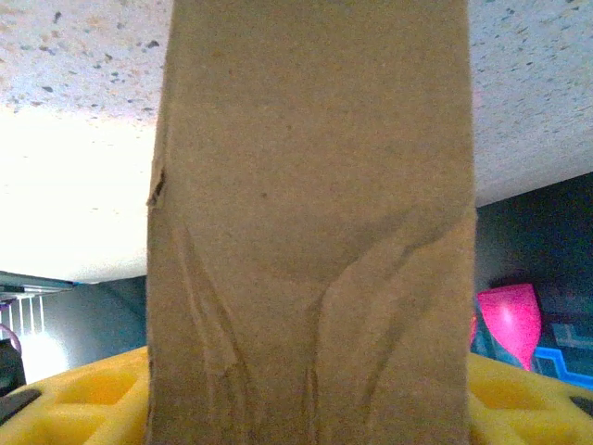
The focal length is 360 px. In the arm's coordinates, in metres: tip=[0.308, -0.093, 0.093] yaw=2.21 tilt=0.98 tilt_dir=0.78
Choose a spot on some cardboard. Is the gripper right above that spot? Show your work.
Cardboard: pixel (311, 222)
Spot straight below the gripper: (240, 57)
Error right in the picture ≈ 0.009 m
Error up in the picture ≈ 0.037 m (as if seen from straight overhead; perspective puts the point's pixel below the landing spot)
Picture right, in the arm's axes = (cos(yaw), sin(yaw)) = (cos(2.21), sin(2.21)) = (-0.597, 0.803)
Picture up, in the arm's axes = (-sin(yaw), cos(yaw)) = (-0.803, -0.597)
Move = error right · picture right + error up · picture up = 0.009 · (-0.597, 0.803) + 0.037 · (-0.803, -0.597) = (-0.035, -0.015) m
New position = tip + move = (0.308, -0.093) + (-0.035, -0.015) = (0.273, -0.108) m
Distance to move = √((-0.035)² + (-0.015)²) = 0.038 m
Lined up (within 0.02 m)? 0.038 ≥ 0.02, so no
